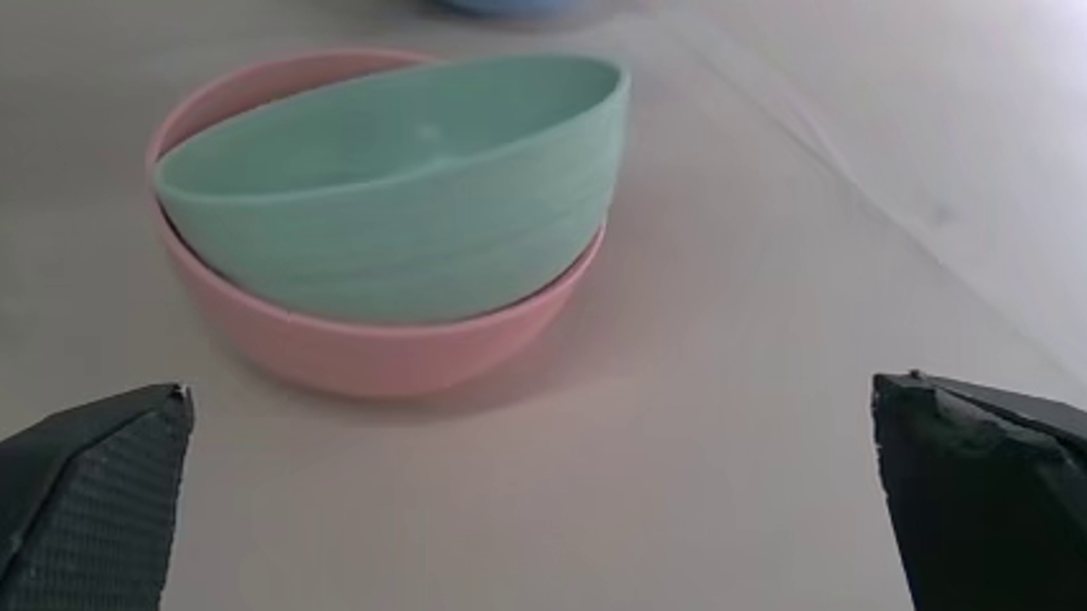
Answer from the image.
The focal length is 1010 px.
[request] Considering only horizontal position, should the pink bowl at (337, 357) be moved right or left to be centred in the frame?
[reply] Right
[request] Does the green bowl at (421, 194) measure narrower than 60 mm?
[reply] Nope
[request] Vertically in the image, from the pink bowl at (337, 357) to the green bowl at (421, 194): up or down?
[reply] Up
